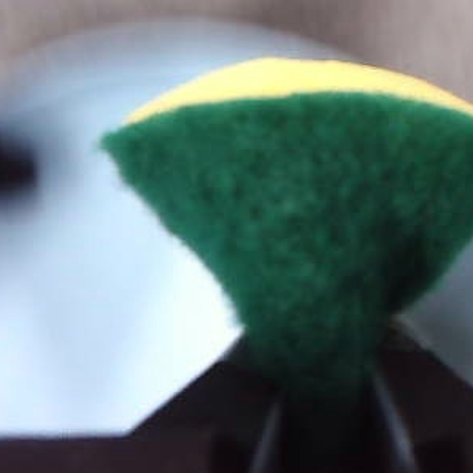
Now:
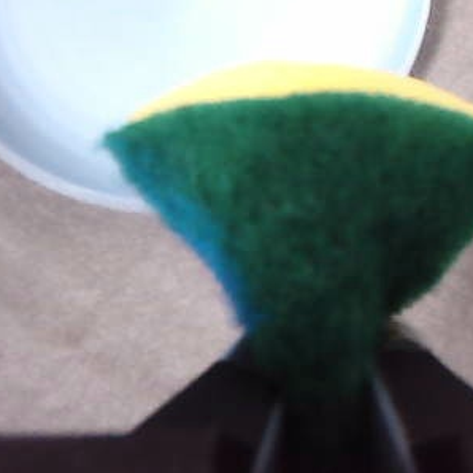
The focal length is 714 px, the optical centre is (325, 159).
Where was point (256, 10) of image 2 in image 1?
hidden
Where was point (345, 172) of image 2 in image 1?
moved
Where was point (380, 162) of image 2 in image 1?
moved
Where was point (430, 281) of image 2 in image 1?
on the gripper
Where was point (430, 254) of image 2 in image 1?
on the gripper
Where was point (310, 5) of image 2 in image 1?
hidden
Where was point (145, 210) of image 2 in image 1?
hidden
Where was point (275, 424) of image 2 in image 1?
on the gripper
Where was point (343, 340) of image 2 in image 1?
on the gripper
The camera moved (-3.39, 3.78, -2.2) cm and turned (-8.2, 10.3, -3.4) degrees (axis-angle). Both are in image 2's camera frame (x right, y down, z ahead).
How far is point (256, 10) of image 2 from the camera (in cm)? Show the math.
Match in image 1: hidden, so can't triangulate
Estimated depth ~ 30.4 cm
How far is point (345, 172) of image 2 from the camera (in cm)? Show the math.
Match in image 1: it moved, so can't triangulate
Estimated depth ~ 9.1 cm
